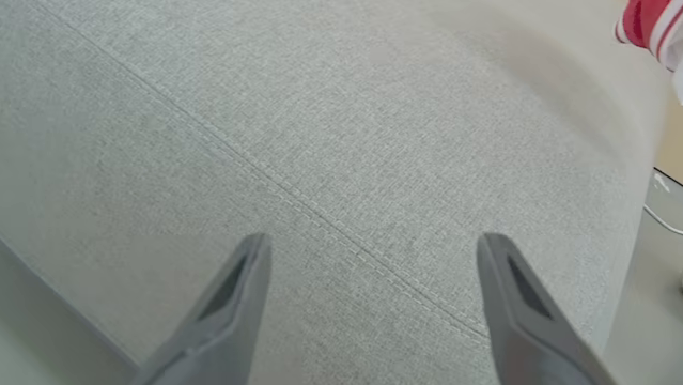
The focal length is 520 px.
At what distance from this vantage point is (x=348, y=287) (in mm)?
297

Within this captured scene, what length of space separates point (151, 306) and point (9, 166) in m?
0.16

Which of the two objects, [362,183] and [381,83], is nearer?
[362,183]

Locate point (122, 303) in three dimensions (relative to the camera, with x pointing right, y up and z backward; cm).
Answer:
(-16.0, -8.2, -38.2)

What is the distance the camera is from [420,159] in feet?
1.11

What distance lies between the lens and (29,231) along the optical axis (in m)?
0.41

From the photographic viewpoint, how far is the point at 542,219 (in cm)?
33.8

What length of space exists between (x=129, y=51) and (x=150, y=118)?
4.9 centimetres

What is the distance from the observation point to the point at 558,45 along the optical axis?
0.57 meters

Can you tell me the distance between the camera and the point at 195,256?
12.91 inches

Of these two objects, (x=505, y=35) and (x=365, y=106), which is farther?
(x=505, y=35)

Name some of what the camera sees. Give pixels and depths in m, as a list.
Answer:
- seat (283, 91): 0.345 m

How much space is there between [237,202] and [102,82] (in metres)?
0.12

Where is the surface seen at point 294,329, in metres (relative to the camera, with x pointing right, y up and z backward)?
(-0.027, -0.083, -0.308)

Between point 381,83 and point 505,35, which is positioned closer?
point 381,83

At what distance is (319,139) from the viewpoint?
1.080 feet

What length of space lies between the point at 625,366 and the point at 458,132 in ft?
2.18

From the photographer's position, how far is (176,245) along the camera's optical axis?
0.33 m
